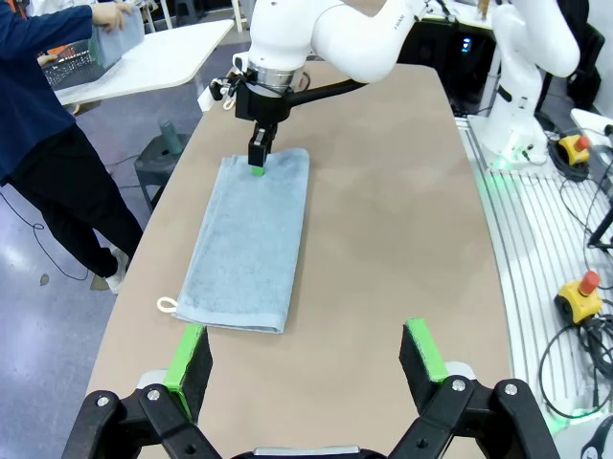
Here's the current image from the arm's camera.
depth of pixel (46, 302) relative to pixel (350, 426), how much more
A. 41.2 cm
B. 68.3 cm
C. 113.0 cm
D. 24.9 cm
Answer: C. 113.0 cm
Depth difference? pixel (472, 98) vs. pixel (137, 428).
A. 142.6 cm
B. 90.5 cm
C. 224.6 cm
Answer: C. 224.6 cm
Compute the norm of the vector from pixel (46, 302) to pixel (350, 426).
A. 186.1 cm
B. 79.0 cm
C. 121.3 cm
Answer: A. 186.1 cm
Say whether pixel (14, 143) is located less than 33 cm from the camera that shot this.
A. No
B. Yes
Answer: A. No
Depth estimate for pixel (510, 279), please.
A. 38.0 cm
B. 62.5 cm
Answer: B. 62.5 cm
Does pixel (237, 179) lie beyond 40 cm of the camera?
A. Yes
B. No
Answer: A. Yes
